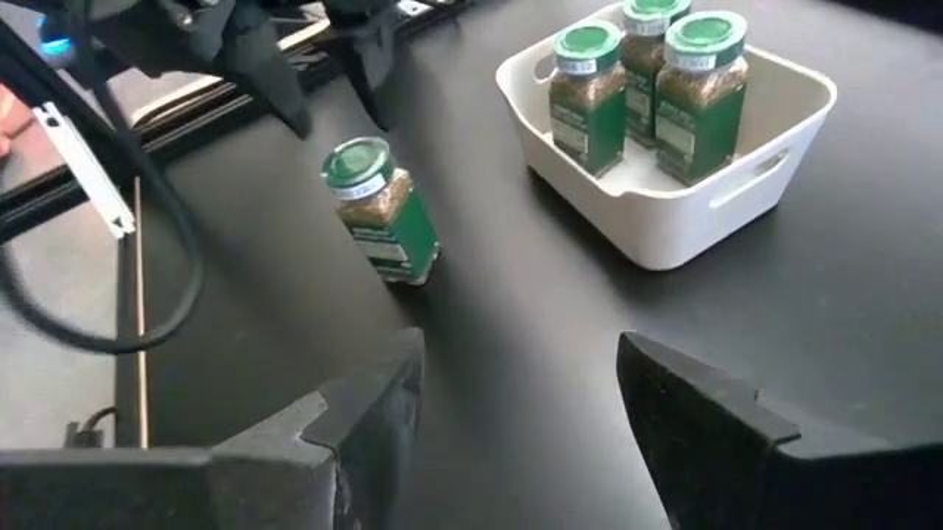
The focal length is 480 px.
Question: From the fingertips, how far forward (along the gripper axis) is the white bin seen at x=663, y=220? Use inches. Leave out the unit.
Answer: 6.8

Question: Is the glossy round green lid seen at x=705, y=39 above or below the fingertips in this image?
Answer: above

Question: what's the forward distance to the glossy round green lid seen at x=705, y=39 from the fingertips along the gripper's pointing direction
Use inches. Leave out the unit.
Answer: 8.6

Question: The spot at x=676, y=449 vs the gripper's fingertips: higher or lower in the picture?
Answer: lower

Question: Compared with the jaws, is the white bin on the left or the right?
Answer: right

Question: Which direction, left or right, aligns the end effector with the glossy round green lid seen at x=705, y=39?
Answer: right

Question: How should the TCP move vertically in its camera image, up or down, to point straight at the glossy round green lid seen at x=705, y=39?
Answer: up

